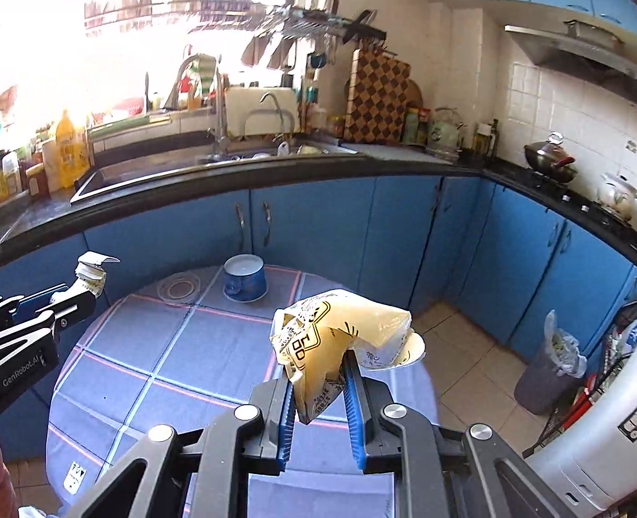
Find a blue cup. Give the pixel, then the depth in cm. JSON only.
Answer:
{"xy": [246, 275], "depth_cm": 46.5}

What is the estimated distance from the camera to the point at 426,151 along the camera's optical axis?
1318 mm

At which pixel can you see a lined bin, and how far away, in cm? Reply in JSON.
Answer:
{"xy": [547, 371], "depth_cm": 76.8}

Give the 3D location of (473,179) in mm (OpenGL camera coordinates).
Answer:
(689, 373, -1092)

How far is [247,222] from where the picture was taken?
0.628 m

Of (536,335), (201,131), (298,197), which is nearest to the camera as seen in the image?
(298,197)

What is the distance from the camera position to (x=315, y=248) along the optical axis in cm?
78.2

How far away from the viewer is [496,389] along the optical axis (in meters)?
0.977

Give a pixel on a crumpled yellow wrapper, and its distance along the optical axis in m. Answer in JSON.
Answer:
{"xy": [329, 339], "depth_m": 0.103}

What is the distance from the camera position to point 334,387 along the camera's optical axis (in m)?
0.101

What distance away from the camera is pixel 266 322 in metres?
0.444

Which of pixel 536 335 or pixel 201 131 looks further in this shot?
pixel 536 335

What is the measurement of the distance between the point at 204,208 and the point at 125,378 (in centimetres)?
36.7

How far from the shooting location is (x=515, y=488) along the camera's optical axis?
0.125ft

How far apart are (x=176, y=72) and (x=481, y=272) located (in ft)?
4.897

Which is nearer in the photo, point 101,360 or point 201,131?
point 101,360

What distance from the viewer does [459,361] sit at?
112.5 centimetres

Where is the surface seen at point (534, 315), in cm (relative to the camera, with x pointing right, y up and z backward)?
(100.3, -23.2, -100.4)

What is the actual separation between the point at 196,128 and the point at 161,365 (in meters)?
0.882

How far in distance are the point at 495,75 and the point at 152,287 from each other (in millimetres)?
2017

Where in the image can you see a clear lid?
(180, 288)
